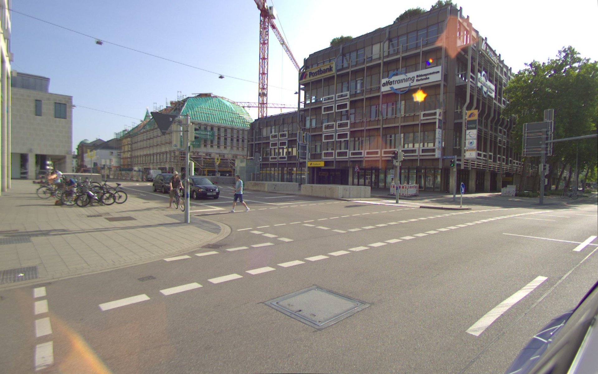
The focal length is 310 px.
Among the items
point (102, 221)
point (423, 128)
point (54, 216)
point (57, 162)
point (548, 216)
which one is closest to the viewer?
point (102, 221)

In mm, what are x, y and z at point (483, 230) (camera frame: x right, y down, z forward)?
(5822, 1386, 9549)

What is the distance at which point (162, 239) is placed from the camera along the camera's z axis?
7.99 m

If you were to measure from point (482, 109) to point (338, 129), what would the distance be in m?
18.0

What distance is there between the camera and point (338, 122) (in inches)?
1761

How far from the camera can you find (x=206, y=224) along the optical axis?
414 inches

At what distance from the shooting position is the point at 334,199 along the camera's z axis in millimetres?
20352

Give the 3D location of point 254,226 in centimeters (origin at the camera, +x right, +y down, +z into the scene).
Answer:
(-133, 136, 1011)

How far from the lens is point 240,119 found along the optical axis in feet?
251

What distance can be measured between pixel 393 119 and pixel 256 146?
107 ft

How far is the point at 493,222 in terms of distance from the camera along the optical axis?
1111 cm

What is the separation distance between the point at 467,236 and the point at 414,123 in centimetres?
3180

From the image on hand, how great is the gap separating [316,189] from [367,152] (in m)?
20.6

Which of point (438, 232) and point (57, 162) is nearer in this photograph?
point (438, 232)

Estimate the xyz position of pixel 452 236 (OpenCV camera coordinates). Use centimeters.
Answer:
(435, 140, 854)

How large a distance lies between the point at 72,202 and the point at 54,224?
23.5ft

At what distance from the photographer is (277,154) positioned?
57722 millimetres

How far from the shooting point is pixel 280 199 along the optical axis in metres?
20.3

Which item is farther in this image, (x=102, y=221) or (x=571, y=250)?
(x=102, y=221)

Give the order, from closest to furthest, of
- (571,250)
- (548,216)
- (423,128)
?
(571,250)
(548,216)
(423,128)

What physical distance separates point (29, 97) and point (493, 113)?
69845 millimetres

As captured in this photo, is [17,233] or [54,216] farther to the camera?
[54,216]

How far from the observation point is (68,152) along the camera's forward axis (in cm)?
5326
